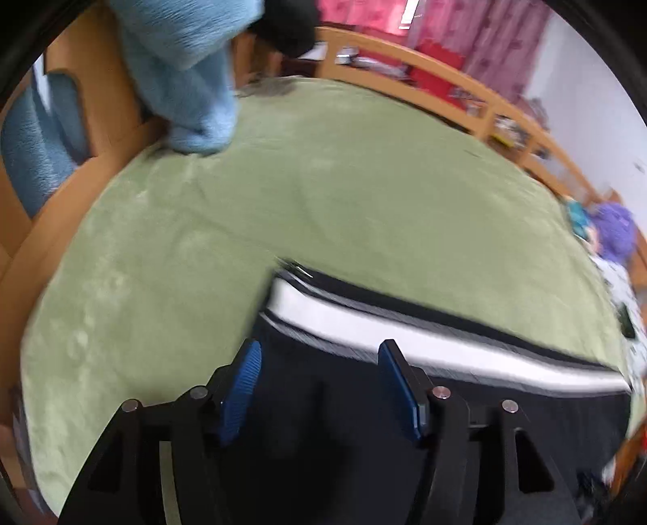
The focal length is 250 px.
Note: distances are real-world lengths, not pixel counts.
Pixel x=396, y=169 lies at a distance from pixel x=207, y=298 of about 41.1 cm.
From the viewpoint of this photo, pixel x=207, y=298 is 21.6 cm away.
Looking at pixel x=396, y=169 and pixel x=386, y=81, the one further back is pixel x=386, y=81.
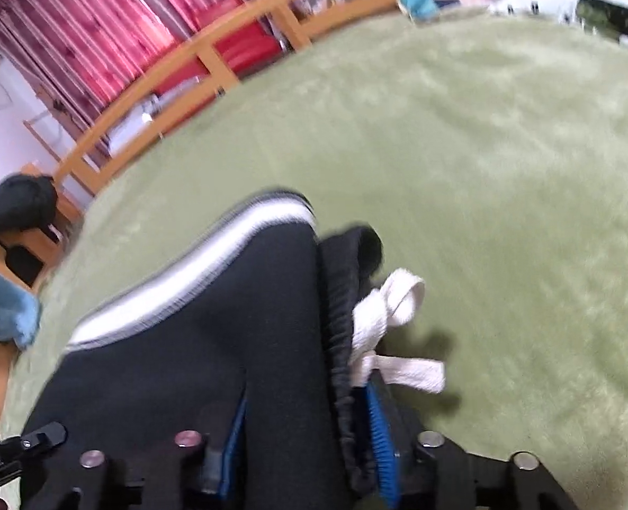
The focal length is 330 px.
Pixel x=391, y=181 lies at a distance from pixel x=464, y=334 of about 16.5 cm.
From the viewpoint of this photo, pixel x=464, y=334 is 16.4 cm away.
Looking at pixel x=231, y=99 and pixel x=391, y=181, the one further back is pixel x=231, y=99.
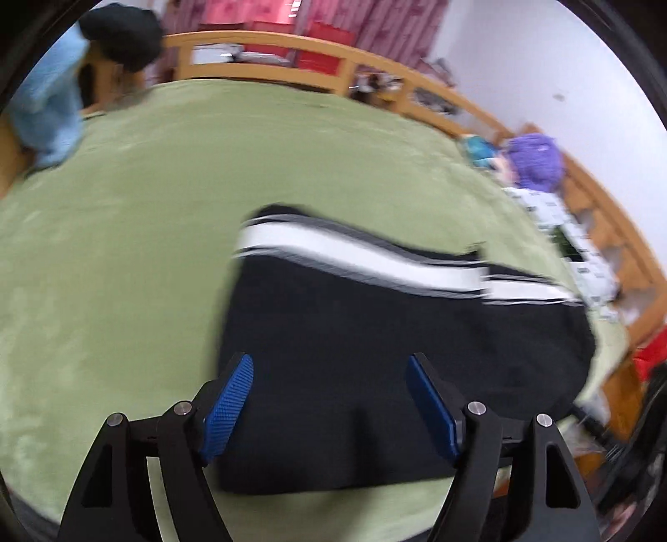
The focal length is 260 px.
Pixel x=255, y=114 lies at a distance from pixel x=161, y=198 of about 43.8 cm.
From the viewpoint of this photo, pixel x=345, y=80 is 78.5 cm away.
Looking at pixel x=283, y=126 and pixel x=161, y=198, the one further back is pixel x=283, y=126.
